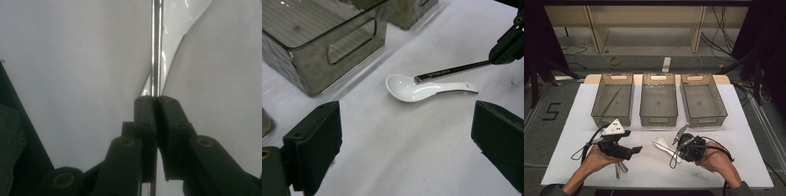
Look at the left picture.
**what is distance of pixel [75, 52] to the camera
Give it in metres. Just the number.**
0.161

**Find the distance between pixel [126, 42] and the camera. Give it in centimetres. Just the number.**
16.1

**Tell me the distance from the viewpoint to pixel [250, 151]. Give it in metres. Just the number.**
0.163

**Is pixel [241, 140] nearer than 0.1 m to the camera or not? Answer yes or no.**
No

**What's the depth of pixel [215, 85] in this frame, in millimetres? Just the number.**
162

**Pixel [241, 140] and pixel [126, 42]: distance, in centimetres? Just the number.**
13.0

